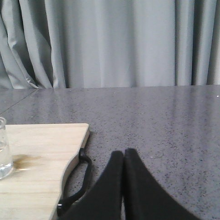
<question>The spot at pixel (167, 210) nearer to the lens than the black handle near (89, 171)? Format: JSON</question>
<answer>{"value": true}</answer>
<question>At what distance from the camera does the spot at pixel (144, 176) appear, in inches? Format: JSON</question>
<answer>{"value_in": 3.4}</answer>
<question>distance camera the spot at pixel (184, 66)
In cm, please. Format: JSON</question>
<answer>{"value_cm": 66.9}</answer>
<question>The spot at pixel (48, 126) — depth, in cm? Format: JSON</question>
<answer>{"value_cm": 39.8}</answer>
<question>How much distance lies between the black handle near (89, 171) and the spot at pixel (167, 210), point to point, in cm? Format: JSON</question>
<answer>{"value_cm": 22.1}</answer>
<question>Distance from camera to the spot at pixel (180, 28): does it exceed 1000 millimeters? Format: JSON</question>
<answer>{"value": false}</answer>
